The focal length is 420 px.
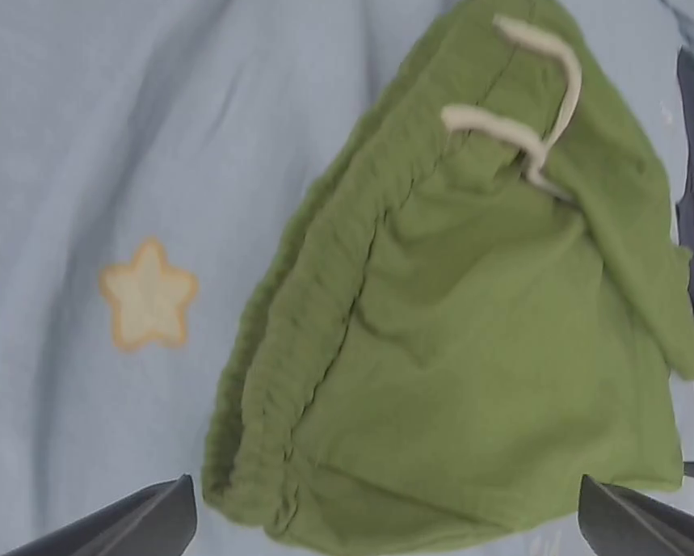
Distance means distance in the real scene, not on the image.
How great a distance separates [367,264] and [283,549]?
0.409 feet

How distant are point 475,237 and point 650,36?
1.938 feet

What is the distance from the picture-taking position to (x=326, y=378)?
0.171m

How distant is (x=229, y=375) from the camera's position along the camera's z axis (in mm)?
153

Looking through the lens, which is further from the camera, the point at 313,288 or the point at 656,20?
the point at 656,20

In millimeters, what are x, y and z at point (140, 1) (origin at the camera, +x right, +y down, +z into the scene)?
(-83, -107, 139)

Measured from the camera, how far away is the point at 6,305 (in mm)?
112

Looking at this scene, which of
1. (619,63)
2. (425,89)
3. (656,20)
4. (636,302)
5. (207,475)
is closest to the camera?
(207,475)

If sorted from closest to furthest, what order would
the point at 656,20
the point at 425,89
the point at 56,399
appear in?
the point at 56,399 → the point at 425,89 → the point at 656,20

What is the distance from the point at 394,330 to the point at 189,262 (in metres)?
0.087

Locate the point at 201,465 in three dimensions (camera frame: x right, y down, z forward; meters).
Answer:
(-0.054, 0.068, 0.143)

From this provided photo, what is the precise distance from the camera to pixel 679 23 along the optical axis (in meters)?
0.612

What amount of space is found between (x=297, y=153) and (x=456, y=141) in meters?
0.068

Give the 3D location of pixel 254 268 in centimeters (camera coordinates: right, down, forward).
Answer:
(-3.6, -0.4, 16.2)

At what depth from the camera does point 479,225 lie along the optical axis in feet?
0.668

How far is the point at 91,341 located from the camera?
0.128 metres

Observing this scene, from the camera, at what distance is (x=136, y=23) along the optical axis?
0.138 metres

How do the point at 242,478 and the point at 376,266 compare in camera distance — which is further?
the point at 376,266

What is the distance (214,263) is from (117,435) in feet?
0.229

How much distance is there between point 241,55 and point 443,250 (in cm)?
12.3

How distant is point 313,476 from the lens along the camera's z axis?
0.555ft

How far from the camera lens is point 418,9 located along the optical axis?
0.217m

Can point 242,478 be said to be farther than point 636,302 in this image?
No
